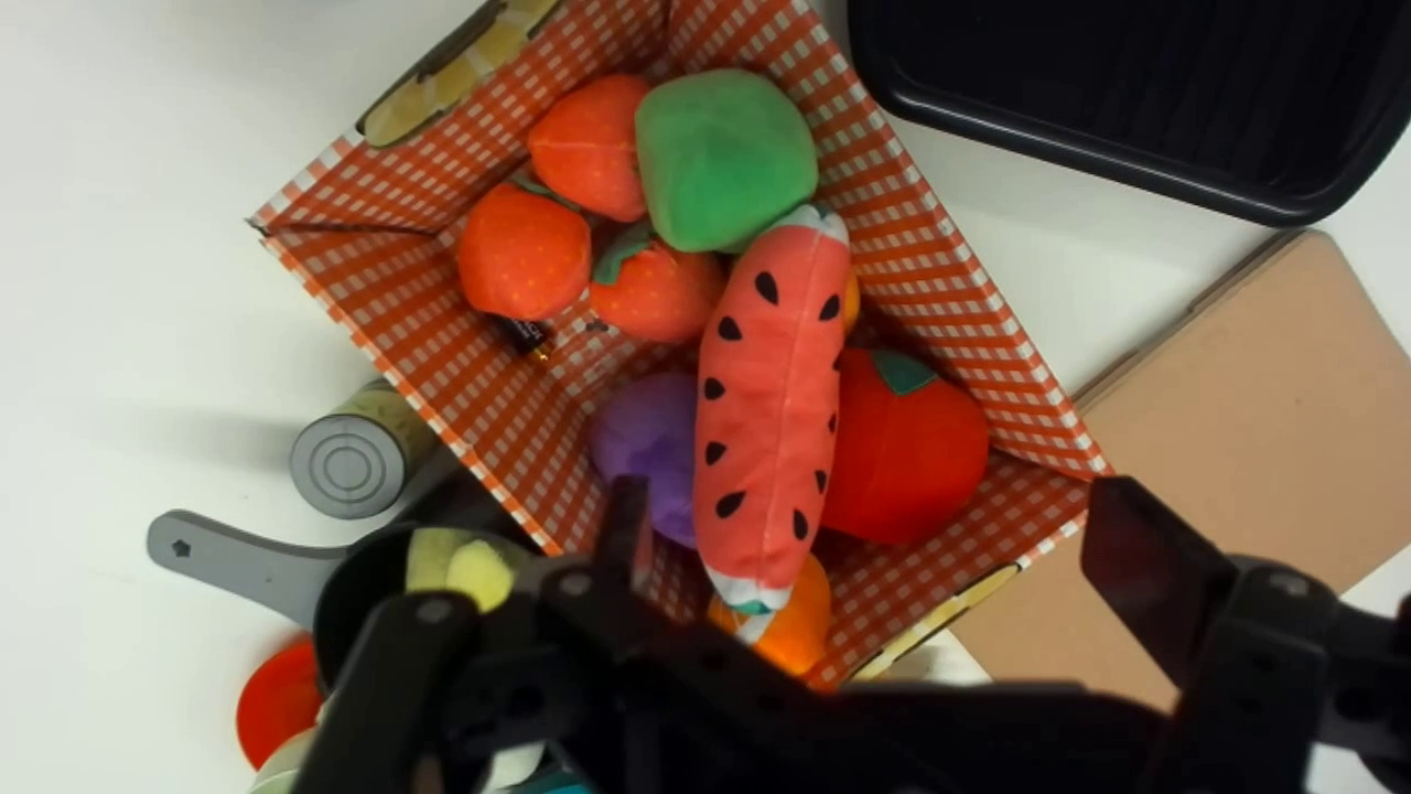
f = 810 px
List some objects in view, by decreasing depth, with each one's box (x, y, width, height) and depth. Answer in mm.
- brown cardboard box: [955, 232, 456, 476], 391 mm
- black tray: [849, 0, 562, 227], 357 mm
- purple plush toy: [590, 373, 107, 175], 317 mm
- tin can: [290, 379, 147, 140], 309 mm
- black pan: [148, 476, 388, 217], 308 mm
- orange plush toy: [590, 223, 135, 121], 307 mm
- orange plush toy: [708, 555, 123, 121], 306 mm
- orange plush toy: [457, 183, 134, 138], 303 mm
- red checkered box: [254, 0, 853, 687], 298 mm
- orange plush toy: [822, 348, 167, 196], 298 mm
- orange plush toy: [528, 75, 122, 148], 294 mm
- green plush toy: [636, 68, 182, 185], 266 mm

